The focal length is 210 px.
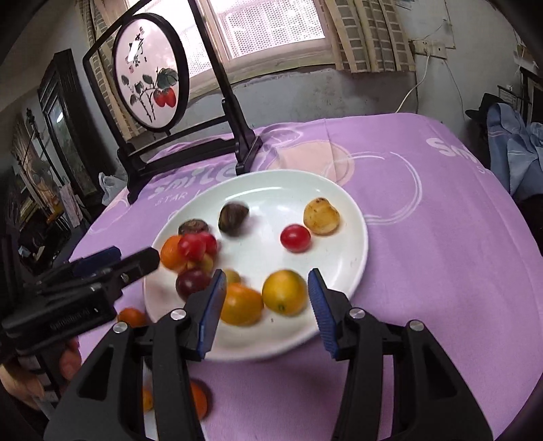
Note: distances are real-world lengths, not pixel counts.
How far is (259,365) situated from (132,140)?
1508 millimetres

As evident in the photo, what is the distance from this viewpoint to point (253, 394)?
0.414 feet

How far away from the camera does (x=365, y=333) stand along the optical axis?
0.062 meters

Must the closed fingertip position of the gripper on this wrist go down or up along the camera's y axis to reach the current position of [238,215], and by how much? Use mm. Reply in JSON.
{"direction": "up", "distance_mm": 44}

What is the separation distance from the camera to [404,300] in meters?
0.141

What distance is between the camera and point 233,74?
808mm

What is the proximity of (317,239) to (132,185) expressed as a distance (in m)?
0.508

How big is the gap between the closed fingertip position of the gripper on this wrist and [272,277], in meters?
0.034

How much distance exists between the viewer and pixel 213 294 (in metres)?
0.093

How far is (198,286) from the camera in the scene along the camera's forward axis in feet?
0.589

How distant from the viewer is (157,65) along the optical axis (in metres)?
0.268

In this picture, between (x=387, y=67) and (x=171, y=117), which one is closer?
(x=171, y=117)

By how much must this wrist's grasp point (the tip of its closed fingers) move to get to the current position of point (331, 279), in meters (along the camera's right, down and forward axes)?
(0.056, 0.016, 0.051)

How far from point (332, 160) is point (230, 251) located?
20.2 cm

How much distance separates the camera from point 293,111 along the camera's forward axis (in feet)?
2.934

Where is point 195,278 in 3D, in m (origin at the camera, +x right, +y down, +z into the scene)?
(-0.068, 0.053, 0.182)

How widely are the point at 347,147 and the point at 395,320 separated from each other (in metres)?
0.280

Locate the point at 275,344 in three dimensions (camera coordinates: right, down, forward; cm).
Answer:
(0.5, 8.8, 13.1)

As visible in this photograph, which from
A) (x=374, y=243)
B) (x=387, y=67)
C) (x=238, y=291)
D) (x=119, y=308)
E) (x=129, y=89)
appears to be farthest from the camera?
(x=387, y=67)

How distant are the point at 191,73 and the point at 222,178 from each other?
910 millimetres

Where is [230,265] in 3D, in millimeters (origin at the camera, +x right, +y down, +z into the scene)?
(-43, 49, 228)

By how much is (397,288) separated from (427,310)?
0.036 metres

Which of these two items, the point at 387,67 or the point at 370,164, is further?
the point at 387,67

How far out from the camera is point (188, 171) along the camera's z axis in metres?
0.461

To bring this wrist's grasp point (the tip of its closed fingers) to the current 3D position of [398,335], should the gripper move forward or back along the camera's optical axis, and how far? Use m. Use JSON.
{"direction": "back", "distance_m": 0.065}

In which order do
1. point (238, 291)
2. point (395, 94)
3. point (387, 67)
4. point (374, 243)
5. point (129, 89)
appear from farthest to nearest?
point (395, 94) > point (387, 67) > point (129, 89) > point (374, 243) > point (238, 291)

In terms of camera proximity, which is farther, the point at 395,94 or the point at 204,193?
the point at 395,94
